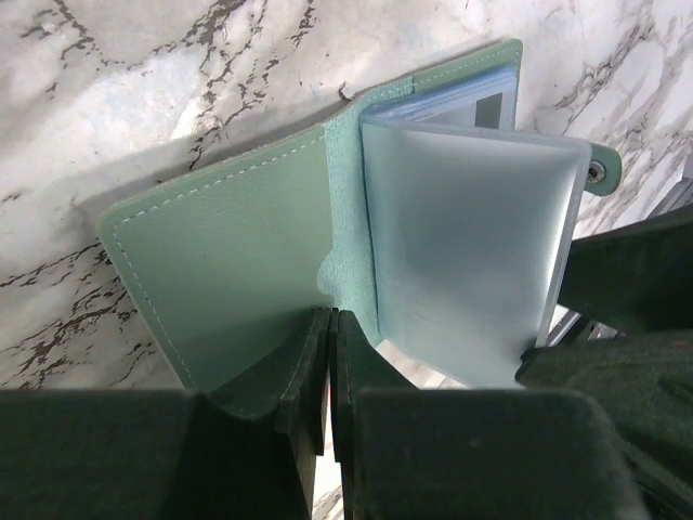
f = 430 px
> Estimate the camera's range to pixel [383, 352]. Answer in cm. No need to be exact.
20 cm
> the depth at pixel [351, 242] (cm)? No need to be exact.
14 cm
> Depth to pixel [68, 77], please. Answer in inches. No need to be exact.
3 in
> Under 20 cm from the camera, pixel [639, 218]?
no
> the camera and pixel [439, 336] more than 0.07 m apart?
yes
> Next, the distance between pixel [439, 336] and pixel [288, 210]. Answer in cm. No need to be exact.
7 cm
